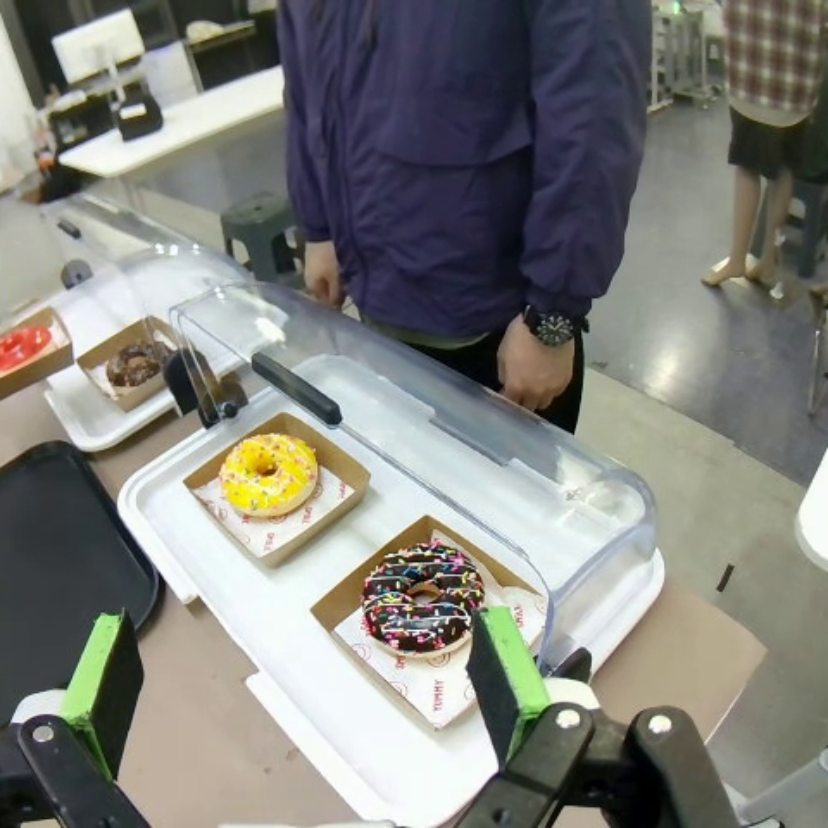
(1) Determine the physical width of the sprinkled donut near 437,570.
a: 4.4 centimeters
b: 9.1 centimeters
c: 2.1 centimeters
d: 19.0 centimeters
Solution: b
(2) Estimate how far from the lens the sprinkled donut near 437,570 is.
a: 24.5 centimeters
b: 46.6 centimeters
c: 12.9 centimeters
Solution: b
